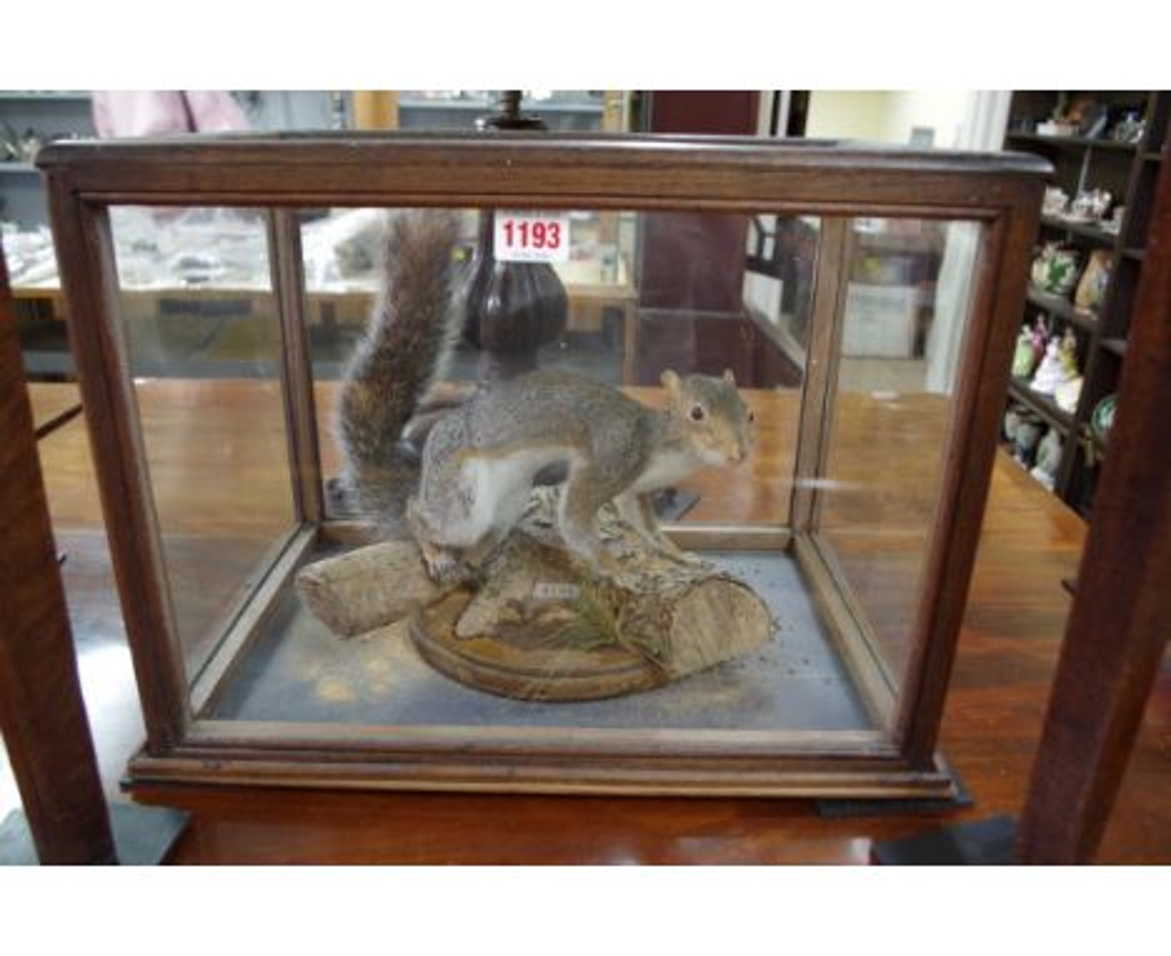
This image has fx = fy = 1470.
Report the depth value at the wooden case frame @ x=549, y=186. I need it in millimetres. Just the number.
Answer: 673
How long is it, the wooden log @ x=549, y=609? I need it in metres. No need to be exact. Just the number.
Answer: 0.28
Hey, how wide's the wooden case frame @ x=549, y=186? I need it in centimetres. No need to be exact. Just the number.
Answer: 44
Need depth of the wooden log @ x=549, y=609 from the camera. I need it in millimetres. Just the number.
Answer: 882
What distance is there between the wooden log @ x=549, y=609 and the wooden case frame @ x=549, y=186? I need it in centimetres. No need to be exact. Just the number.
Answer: 30
